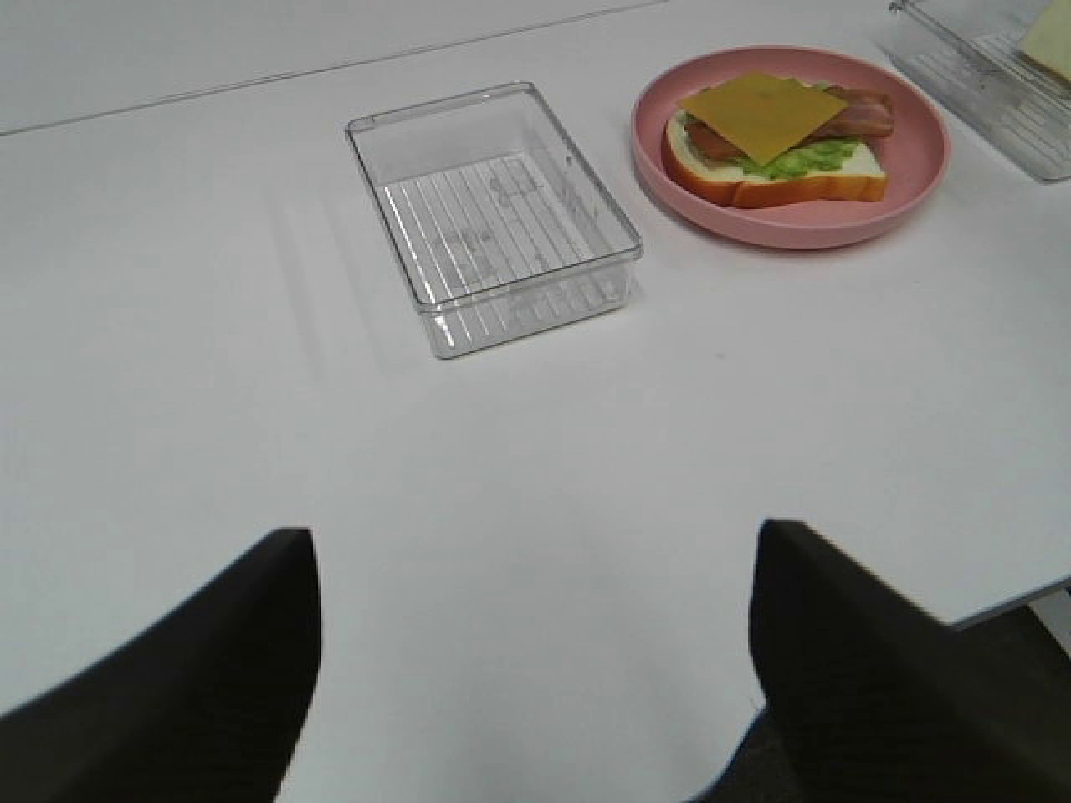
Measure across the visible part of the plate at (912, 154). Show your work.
Real span: about 20.4 cm
Edge pixels: (634, 138), (948, 157)
Span in the image = sqrt((948 - 634)^2 + (157 - 138)^2) = 315 px
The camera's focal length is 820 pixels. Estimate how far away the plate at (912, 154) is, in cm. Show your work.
Depth = focal length * real span / span in the image = 820 * 20.4 / 315 = 53.1 cm
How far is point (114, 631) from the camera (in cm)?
37.4
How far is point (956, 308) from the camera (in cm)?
49.2
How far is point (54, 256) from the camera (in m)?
0.54
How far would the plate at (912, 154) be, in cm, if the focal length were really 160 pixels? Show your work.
Depth = focal length * real span / span in the image = 160 * 20.4 / 315 = 10.4 cm
